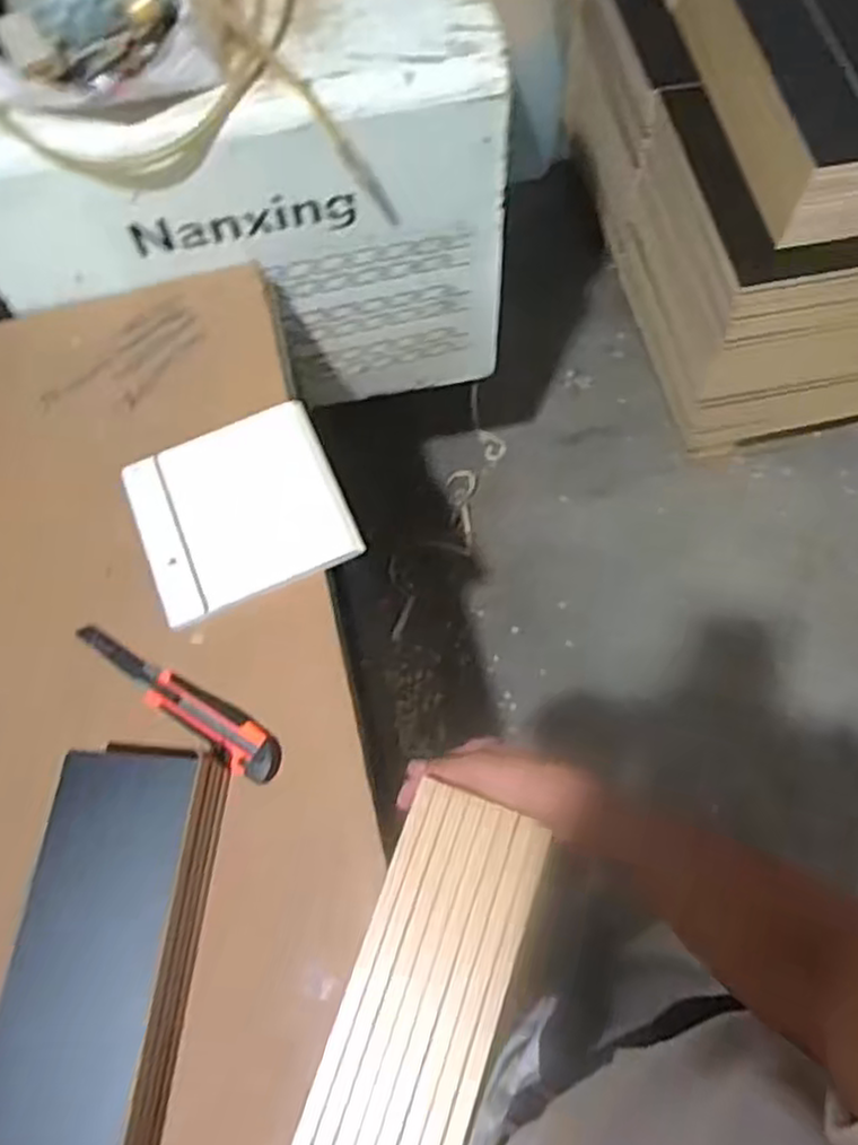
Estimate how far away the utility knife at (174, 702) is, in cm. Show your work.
Opposite edges: (89, 625), (275, 776)
Real span parallel to the image plane ≈ 21.5 cm
Apparent span = √((275 - 89)² + (776 - 625)²) = 240 px
Focal length ≈ 780 px
Depth = focal length · real span / apparent span = 780 · 21.5 / 240 = 69.9 cm
